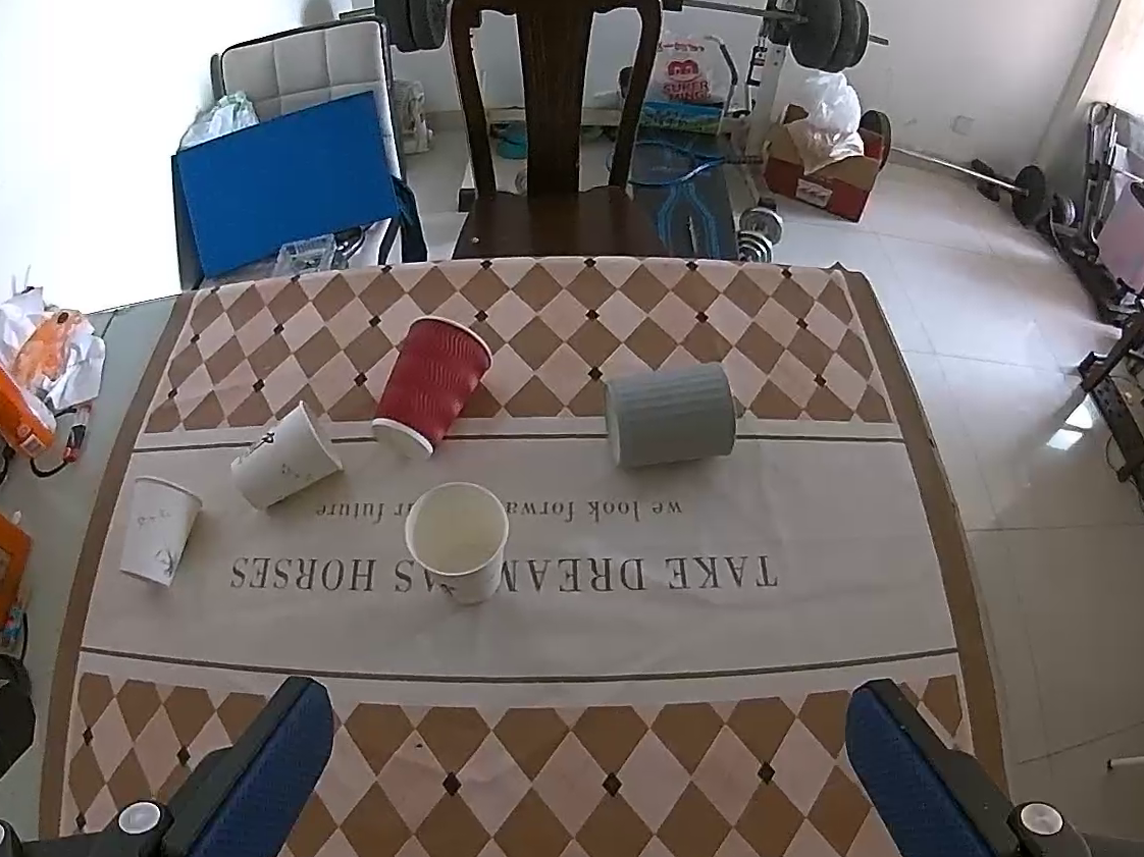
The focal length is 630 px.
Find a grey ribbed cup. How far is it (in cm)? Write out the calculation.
Position in the image: (680, 413)
Opposite edges: (607, 426), (734, 406)
Apparent span = sqrt((734 - 607)^2 + (426 - 406)^2) = 129 px
Physical span: about 10.9 cm
Distance from the camera = focal length * physical span / apparent span = 630 * 10.9 / 129 = 53.2 cm
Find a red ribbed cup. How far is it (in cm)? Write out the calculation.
Position in the image: (442, 362)
Opposite edges: (398, 449), (460, 325)
Apparent span = sqrt((460 - 398)^2 + (449 - 325)^2) = 139 px
Physical span: about 12.4 cm
Distance from the camera = focal length * physical span / apparent span = 630 * 12.4 / 139 = 56.2 cm
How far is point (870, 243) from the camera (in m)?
1.91
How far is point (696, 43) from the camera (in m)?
1.62
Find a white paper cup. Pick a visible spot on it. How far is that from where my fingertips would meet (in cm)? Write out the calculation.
Where the fingertips would meet: pixel (591, 679), depth: about 12.9 cm
White paper cup: pixel (459, 523), depth: about 45.2 cm
Forward = object depth - fingertip depth = 45.2 - 12.9 = 32.3 cm
Right of the fingertips: about -9.4 cm
Down from the fingertips: about -2.4 cm
Straight-line distance = sqrt(forward^2 + right^2 + down^2) = sqrt(32.3^2 + (-9.4)^2 + (-2.4)^2) = 33.7 cm
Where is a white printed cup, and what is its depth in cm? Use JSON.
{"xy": [164, 509], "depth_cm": 47.5}
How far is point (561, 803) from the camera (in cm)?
43.7
